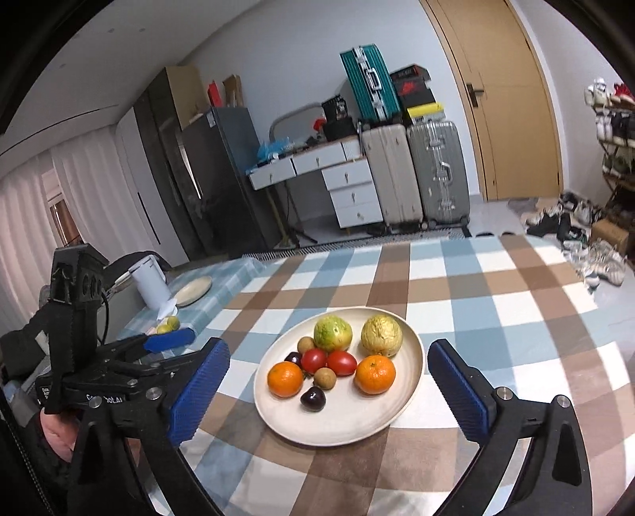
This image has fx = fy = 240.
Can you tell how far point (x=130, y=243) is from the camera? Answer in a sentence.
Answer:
The distance from the camera to point (x=130, y=243) is 265.4 centimeters.
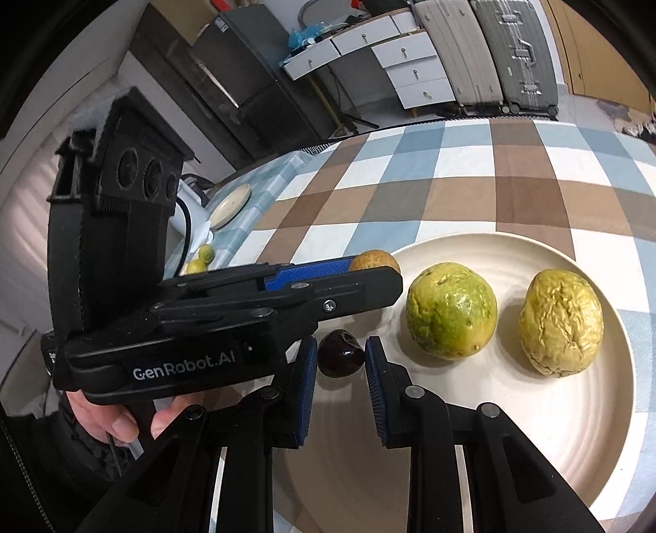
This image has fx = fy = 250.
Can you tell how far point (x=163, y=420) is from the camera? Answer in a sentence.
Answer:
The distance from the camera to point (x=163, y=420) is 9.8 centimeters.
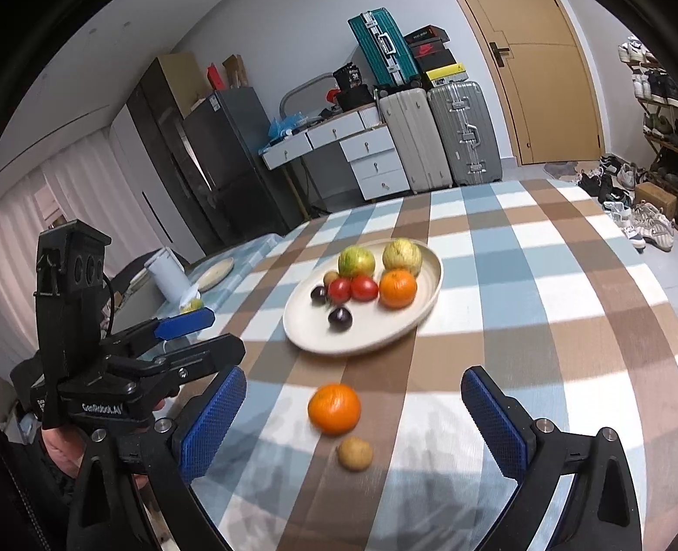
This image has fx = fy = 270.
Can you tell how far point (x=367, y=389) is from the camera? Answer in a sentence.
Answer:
The distance from the camera to point (x=367, y=389) is 22.3 centimeters.
